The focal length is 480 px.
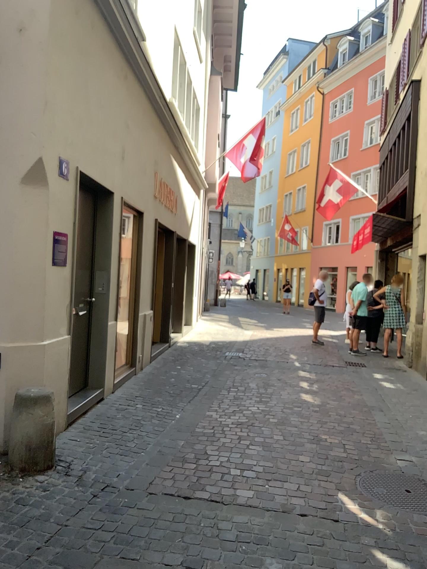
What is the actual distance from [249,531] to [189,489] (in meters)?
0.61

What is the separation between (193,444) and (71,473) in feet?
3.60

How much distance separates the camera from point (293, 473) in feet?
11.8

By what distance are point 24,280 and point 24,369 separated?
68cm

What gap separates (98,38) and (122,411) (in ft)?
12.2

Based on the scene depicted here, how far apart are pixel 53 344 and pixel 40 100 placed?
1918mm

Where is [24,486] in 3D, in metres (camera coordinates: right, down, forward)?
(-1.24, 1.33, 3.10)

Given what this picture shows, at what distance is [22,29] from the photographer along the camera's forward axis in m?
3.57

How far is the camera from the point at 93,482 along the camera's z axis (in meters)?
3.24

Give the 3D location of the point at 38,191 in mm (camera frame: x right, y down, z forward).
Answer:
(-1369, -711, 3697)

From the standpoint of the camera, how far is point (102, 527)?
270cm

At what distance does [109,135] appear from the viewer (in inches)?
196

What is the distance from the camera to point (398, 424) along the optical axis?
500cm

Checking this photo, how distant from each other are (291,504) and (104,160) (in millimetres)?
3642

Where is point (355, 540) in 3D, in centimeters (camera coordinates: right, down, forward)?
(80, 147, 271)

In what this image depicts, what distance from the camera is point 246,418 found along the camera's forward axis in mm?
4941

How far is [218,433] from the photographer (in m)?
4.40

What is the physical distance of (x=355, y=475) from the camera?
3.64 meters
